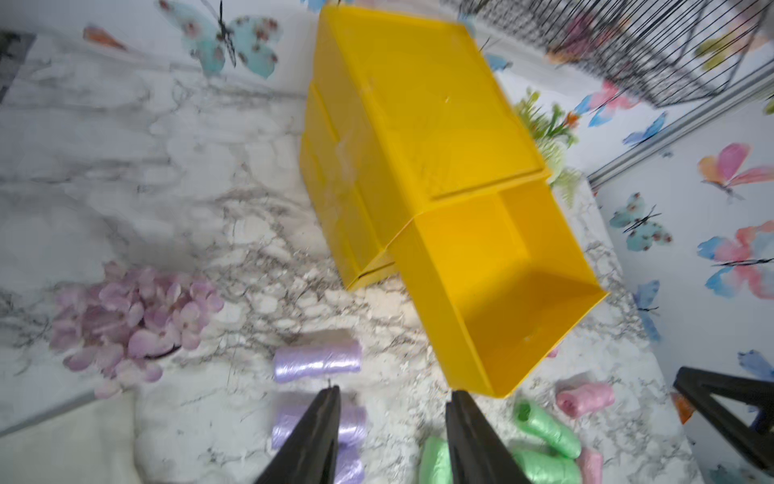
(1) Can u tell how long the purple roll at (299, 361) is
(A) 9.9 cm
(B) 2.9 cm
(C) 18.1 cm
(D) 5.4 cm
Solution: (A) 9.9 cm
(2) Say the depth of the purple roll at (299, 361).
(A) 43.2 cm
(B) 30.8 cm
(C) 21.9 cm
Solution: (B) 30.8 cm
